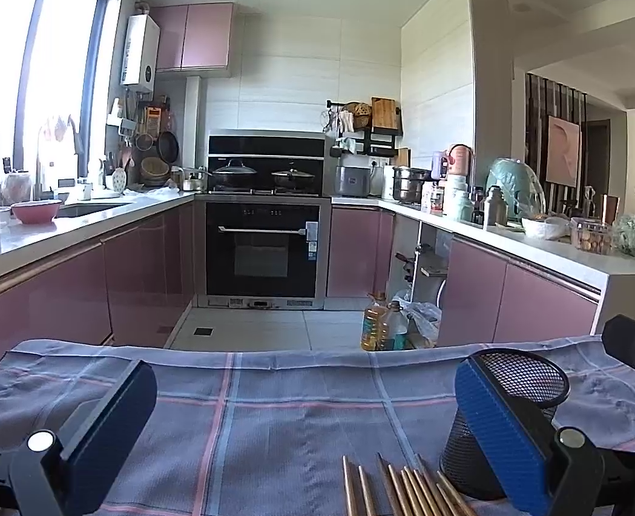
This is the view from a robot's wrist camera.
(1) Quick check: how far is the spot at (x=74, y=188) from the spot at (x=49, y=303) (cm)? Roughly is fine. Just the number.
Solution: 122
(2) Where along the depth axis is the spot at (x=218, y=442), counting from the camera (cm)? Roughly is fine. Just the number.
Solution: 28
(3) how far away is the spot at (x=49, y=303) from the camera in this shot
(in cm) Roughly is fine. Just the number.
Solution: 67
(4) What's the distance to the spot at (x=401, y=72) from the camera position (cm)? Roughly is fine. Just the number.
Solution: 279
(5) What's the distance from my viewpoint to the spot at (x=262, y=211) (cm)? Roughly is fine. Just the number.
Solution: 238
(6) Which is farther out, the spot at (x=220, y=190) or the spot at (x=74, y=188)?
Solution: spot at (x=220, y=190)
